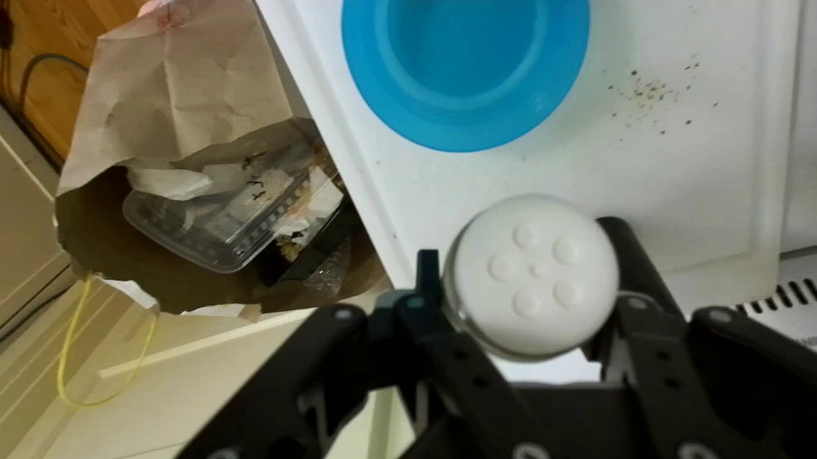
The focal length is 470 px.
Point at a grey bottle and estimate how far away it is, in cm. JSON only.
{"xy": [535, 275], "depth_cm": 11.1}
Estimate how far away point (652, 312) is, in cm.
12.2
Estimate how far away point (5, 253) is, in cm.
128.5
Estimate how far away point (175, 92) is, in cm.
47.5
